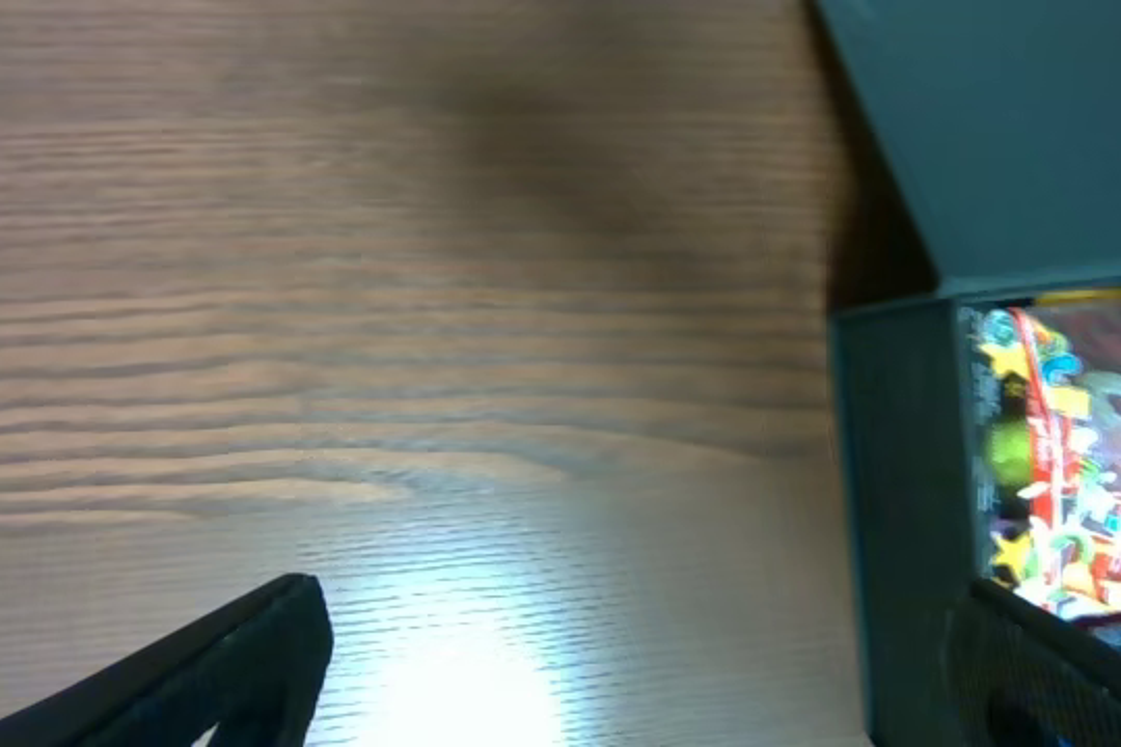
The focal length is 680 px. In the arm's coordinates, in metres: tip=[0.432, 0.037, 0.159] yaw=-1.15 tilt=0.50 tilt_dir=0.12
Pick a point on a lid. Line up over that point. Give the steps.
Lid: pixel (1080, 117)
Spot straight below the gripper: (558, 469)
Error right in the image ≈ 0.178 m
Error up in the image ≈ 0.129 m
Image right, in the arm's axes = (cos(yaw), sin(yaw)) = (cos(-1.15), sin(-1.15)) = (0.408, -0.913)
Image up, in the arm's axes = (-sin(yaw), cos(yaw)) = (0.913, 0.408)
Move = error right * image right + error up * image up = 0.178 * (0.408, -0.913) + 0.129 * (0.913, 0.408) = (0.190, -0.110) m
Goal = tip + move = (0.432, 0.037) + (0.190, -0.110) = (0.622, -0.073) m
Length of the move = sqrt(0.190^2 + (-0.110)^2) = 0.220 m
Lined up before moving (within 0.02 m)? 0.220 >= 0.02, so no
